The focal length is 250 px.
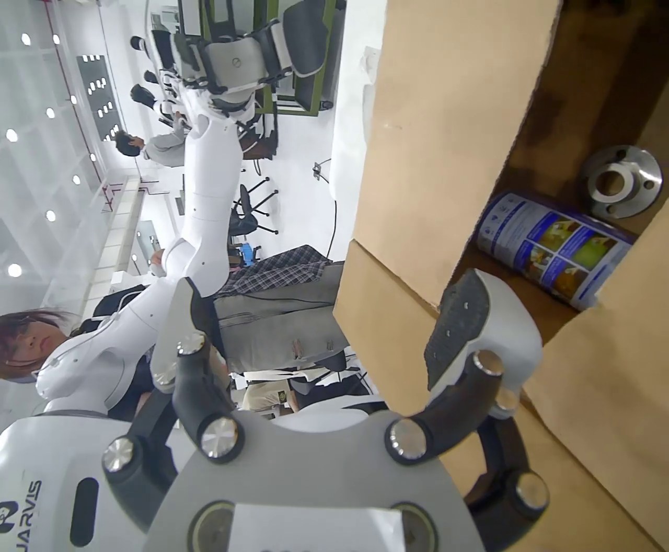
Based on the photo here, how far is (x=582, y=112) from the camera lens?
18.2 centimetres

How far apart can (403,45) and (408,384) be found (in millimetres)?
266

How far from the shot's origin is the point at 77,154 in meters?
4.551

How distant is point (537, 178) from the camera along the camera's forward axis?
8.79 inches

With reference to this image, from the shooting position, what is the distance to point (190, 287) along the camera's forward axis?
107 millimetres

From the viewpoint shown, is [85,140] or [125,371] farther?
[85,140]

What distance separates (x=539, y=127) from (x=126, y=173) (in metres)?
6.798

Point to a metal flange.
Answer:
(622, 180)

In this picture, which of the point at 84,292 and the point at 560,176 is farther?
the point at 84,292

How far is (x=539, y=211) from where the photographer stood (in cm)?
18.6

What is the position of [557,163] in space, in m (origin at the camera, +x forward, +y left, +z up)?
(0.208, -0.210, 0.095)

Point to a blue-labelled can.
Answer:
(554,251)

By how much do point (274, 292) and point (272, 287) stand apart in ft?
0.060

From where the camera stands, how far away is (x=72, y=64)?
153.11 inches

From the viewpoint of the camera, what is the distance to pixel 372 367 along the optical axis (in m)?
0.273

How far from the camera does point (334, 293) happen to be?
34.54 inches

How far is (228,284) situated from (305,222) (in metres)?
1.662

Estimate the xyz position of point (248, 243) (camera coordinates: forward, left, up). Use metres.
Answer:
(3.940, 1.246, 0.390)

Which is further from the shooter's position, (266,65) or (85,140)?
(85,140)
